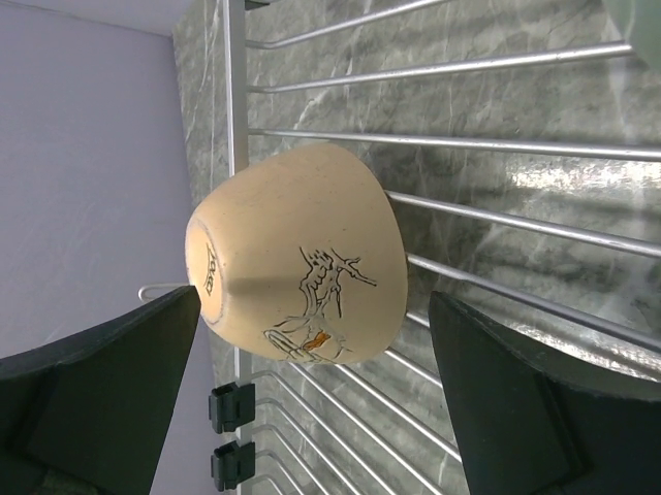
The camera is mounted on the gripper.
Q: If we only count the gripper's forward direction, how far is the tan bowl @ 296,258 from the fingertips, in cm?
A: About 1.3 cm
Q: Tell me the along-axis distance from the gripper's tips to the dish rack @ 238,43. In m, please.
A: About 0.140 m
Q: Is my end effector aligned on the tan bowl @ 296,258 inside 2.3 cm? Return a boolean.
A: True
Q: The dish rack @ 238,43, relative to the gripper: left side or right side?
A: Left
